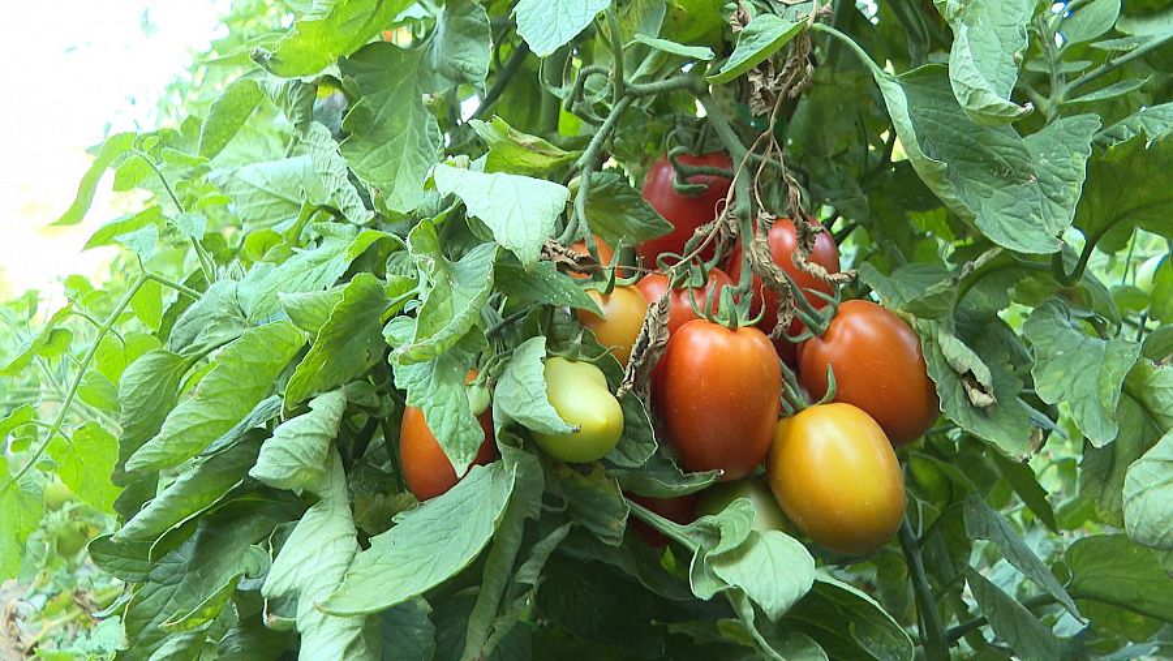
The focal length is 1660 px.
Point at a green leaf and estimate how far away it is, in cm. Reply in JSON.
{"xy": [989, 162], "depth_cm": 76.9}
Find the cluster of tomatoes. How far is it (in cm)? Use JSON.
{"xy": [744, 389], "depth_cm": 75.1}
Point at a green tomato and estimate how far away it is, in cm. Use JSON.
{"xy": [580, 412], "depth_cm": 70.0}
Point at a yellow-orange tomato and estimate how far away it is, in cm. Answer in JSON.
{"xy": [837, 477], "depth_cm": 75.2}
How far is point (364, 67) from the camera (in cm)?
83.8
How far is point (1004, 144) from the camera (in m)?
0.764
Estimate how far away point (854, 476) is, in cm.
75.4
